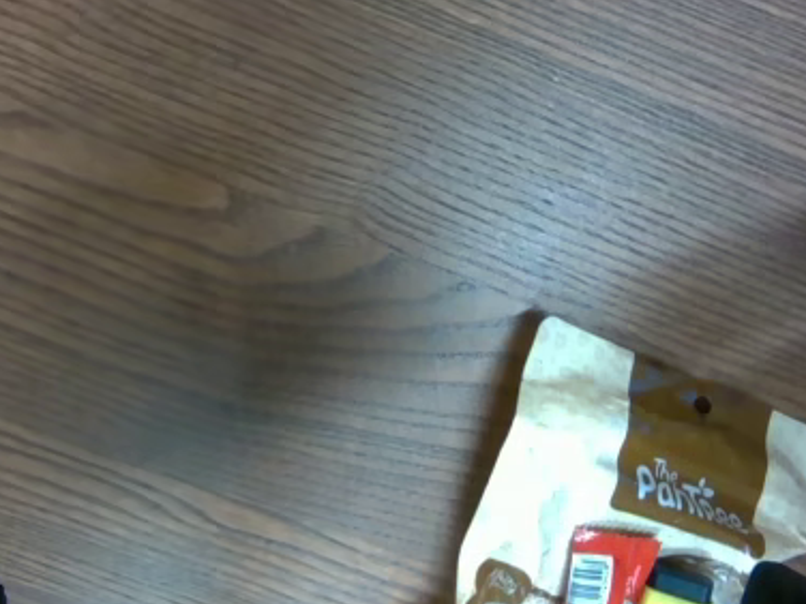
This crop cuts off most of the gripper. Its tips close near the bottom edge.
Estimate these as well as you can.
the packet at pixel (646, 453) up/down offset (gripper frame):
8 cm down.
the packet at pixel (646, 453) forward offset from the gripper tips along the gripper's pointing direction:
15 cm.
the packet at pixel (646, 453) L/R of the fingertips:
Right.
